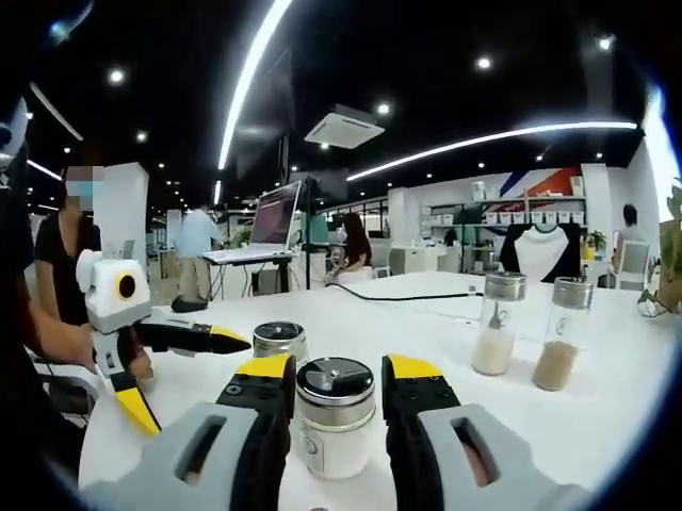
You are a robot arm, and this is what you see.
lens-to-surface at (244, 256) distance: 67 cm
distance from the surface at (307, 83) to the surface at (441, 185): 418 cm
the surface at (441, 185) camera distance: 510 cm
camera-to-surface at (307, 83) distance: 222 cm
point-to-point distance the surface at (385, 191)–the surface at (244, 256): 567 cm
